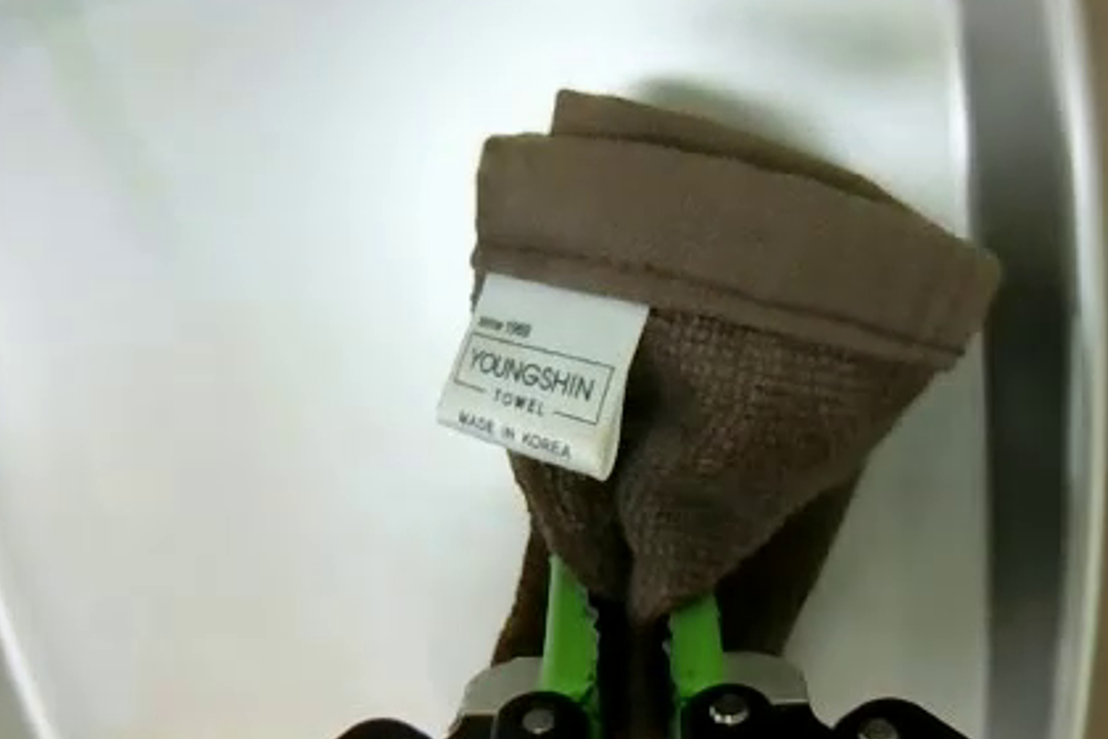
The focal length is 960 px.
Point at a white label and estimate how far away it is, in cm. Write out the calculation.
Pixel: (534, 386)
Opposite edges: (522, 451), (562, 290)
Apparent size = √((562 − 522)² + (451 − 290)²) = 166 px
Actual size ≈ 2.1 cm
Distance from the camera = focal length × actual size ÷ apparent size = 960 × 2.1 ÷ 166 = 12.1 cm
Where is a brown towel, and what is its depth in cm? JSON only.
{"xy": [811, 302], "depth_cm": 11.0}
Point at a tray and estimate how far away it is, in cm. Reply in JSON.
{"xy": [149, 109], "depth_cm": 19.3}
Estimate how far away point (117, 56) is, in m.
0.19
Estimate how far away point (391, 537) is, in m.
0.20
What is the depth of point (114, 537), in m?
0.22
